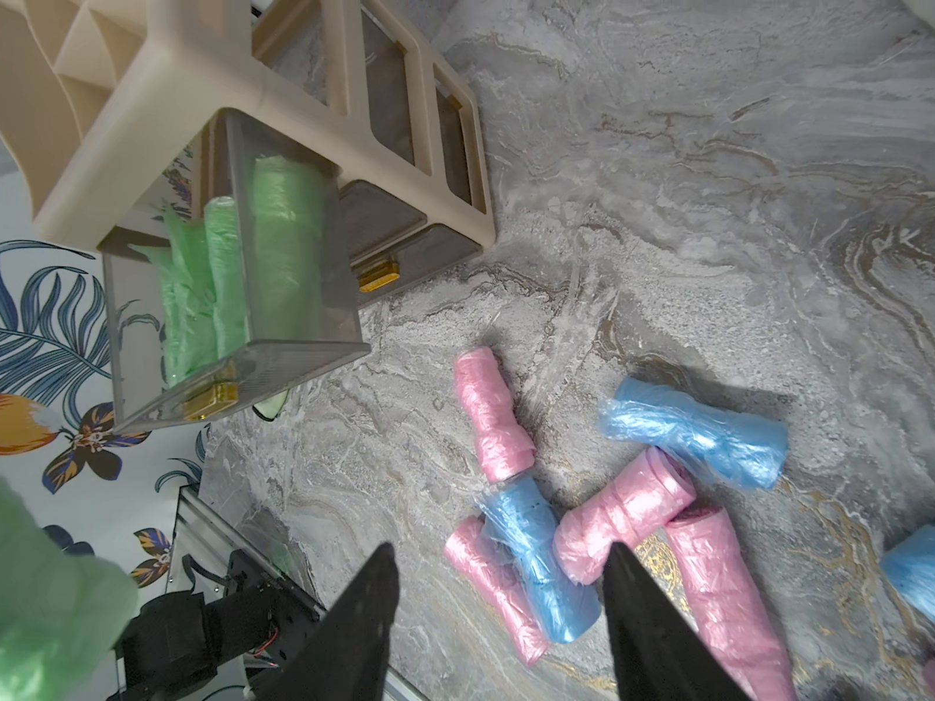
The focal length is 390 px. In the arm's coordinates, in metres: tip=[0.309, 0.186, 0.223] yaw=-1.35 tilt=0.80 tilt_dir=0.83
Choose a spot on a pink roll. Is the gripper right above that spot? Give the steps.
Pink roll: at (651, 492)
Where the gripper would land: (648, 474)
Offset right in the image ≈ 0.002 m
Offset up in the image ≈ -0.011 m
Image right, in the arm's axes = (cos(yaw), sin(yaw)) = (cos(-1.35), sin(-1.35)) = (0.219, -0.976)
Image up, in the arm's axes = (-sin(yaw), cos(yaw)) = (0.976, 0.219)
Move = offset right × image right + offset up × image up = 0.002 × (0.219, -0.976) + (-0.011) × (0.976, 0.219) = (-0.010, -0.004) m
Goal = tip + move = (0.309, 0.186) + (-0.010, -0.004) = (0.299, 0.182) m
Length of the move = √((-0.010)² + (-0.004)²) = 0.011 m
Lined up (within 0.02 m)? 0.011 < 0.02, so yes
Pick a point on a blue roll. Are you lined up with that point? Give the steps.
Blue roll: at (729, 446)
Where the gripper would land: (648, 474)
Offset right in the image ≈ 0.046 m
Offset up in the image ≈ 0.017 m
Image right, in the arm's axes = (cos(yaw), sin(yaw)) = (cos(-1.35), sin(-1.35)) = (0.219, -0.976)
Image up, in the arm's axes = (-sin(yaw), cos(yaw)) = (0.976, 0.219)
Move = offset right × image right + offset up × image up = 0.046 × (0.219, -0.976) + 0.017 × (0.976, 0.219) = (0.027, -0.041) m
Goal = tip + move = (0.309, 0.186) + (0.027, -0.041) = (0.336, 0.145) m
Length of the move = √(0.027² + (-0.041)²) = 0.049 m
Lined up (within 0.02 m)? 0.049 ≥ 0.02, so no
